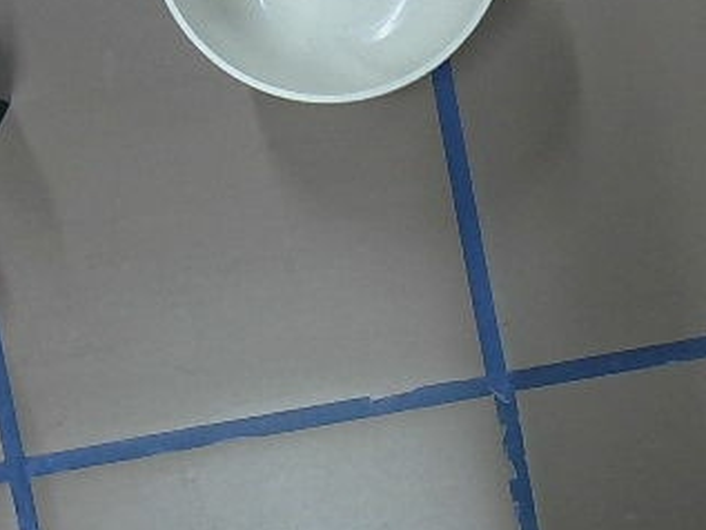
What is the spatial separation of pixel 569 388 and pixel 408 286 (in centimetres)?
9.1

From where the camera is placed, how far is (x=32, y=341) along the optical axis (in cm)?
51.4

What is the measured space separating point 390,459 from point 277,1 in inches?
8.74

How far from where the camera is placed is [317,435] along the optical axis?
498 millimetres

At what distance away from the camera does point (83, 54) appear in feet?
1.696

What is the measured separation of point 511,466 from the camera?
19.17 inches

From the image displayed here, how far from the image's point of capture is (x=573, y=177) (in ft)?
1.605

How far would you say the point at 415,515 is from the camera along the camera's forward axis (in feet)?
1.611

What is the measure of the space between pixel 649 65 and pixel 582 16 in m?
0.039

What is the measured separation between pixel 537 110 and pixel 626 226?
0.069 m

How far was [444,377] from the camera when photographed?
49.2 cm

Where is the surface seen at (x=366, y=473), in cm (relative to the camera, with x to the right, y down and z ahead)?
(0.6, 10.1, 49.4)

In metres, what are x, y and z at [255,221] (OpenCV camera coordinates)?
(-0.047, -0.021, 0.505)

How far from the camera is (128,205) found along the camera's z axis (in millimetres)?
512

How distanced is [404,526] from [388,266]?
0.126 metres

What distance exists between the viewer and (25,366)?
1.687 ft

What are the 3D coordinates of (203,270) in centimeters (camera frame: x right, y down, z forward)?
(-7.2, 0.3, 50.7)

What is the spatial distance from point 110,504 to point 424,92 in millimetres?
251

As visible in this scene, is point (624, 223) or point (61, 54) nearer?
point (624, 223)
